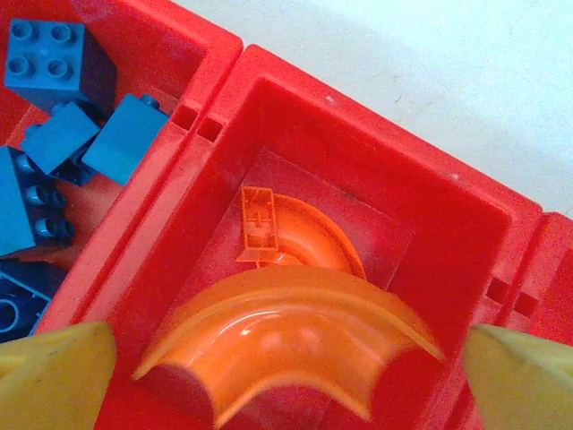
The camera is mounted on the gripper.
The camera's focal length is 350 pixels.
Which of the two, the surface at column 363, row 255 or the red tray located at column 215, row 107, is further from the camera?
surface at column 363, row 255
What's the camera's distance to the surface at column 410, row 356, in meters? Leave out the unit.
0.137
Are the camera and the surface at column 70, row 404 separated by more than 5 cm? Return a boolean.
True
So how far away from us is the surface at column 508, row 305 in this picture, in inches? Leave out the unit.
4.6
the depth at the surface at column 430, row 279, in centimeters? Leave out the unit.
15.4
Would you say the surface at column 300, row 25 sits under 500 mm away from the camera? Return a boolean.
True
